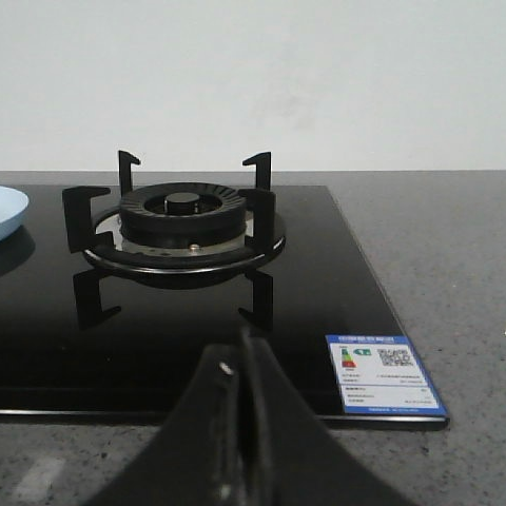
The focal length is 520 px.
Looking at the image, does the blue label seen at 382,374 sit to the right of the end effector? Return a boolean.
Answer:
True
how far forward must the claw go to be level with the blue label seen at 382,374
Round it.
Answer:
13 cm.
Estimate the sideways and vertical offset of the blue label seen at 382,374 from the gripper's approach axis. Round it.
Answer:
7 cm to the right / 8 cm down.
